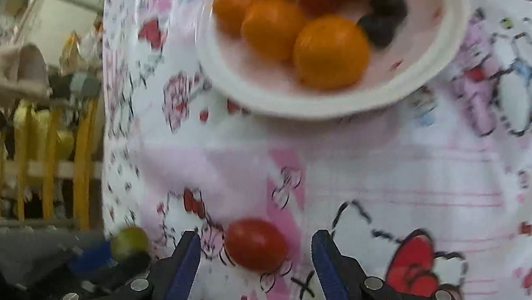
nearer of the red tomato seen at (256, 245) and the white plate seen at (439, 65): white plate
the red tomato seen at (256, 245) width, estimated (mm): 41
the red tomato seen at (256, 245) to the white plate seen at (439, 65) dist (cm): 13.6
